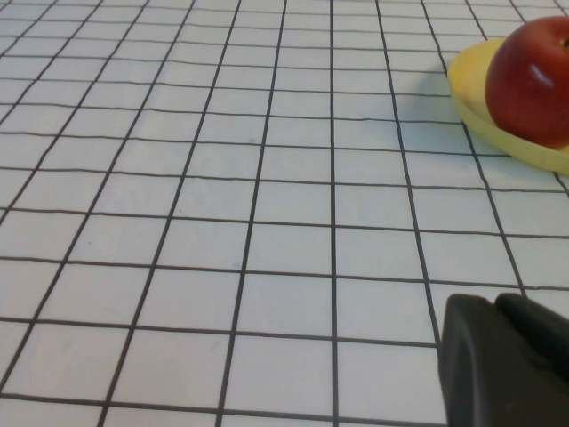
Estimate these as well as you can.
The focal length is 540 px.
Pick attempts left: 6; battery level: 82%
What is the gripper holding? The gripper isn't holding anything.
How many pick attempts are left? 6 pick attempts
Estimate the camera's range to the yellow plate at (480, 107). (Unit: mm) No need to be exact. Reply in plain English. From where the picture was taken, the yellow plate at (480, 107) is about 400 mm away.
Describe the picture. A red apple sits on a yellow plate at the upper right of a white surface with a black grid, with a dark gripper part at the lower right.
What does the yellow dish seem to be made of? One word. Plastic
